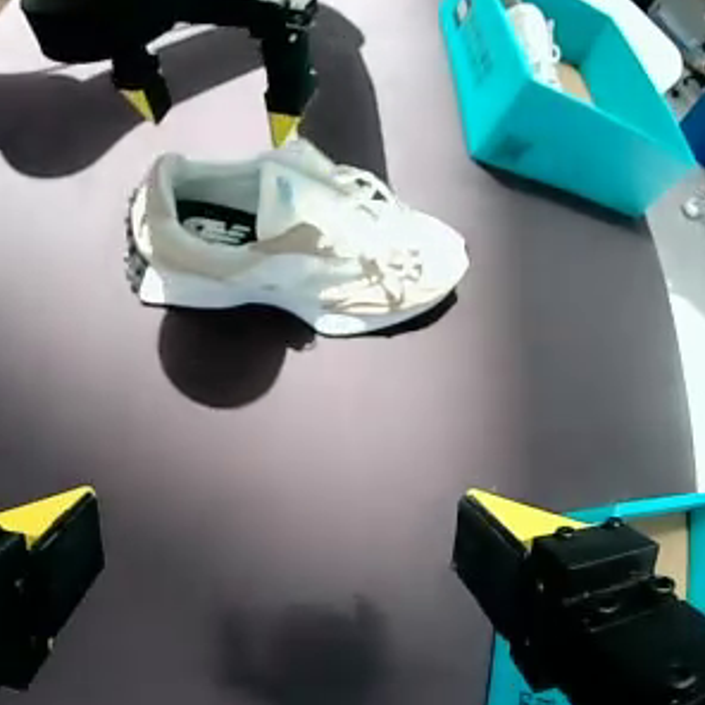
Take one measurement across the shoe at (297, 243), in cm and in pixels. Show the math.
True span ≈ 12.8 cm
Edges: (286, 311), (314, 149)
Span in the image = √((314 - 286)² + (311 - 149)²) = 164 px
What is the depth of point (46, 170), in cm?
43.7
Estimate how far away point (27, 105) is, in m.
0.47
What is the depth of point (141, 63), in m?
0.27
